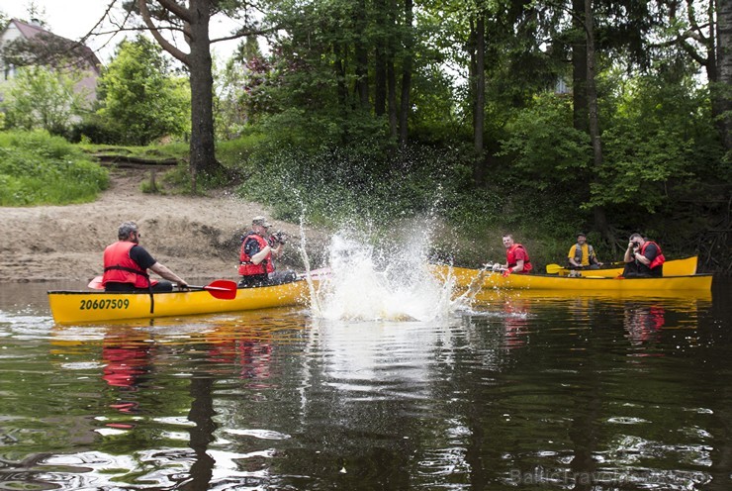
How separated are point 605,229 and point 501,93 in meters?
6.69

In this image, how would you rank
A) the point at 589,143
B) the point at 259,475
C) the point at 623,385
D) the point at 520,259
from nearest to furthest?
the point at 259,475
the point at 623,385
the point at 520,259
the point at 589,143

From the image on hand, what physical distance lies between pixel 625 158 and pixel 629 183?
872 millimetres

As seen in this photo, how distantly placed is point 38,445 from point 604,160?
23.2m

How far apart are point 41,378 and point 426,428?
147 inches

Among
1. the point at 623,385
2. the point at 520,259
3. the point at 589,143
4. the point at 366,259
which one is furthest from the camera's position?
the point at 589,143

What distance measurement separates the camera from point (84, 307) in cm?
1103

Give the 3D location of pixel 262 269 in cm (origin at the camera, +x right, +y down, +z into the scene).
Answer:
(-192, 45, 1413)

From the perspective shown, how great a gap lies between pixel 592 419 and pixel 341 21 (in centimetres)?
2195

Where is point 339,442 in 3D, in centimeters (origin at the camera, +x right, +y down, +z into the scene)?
(-16, 123, 474)

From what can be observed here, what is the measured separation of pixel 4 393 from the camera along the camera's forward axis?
20.0ft

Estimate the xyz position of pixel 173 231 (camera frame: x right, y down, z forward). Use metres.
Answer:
(-5.76, -0.43, 22.75)

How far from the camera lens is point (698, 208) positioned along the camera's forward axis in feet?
85.4

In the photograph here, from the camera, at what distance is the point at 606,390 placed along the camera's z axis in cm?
631

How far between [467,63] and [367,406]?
26.2m

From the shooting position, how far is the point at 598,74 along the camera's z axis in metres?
26.8

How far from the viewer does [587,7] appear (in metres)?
24.7

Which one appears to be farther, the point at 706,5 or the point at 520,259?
the point at 706,5

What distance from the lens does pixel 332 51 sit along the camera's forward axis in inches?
1080

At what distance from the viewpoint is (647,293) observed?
17328 millimetres

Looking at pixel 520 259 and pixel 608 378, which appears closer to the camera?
pixel 608 378

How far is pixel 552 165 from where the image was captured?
26094 millimetres

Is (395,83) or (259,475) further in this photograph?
(395,83)
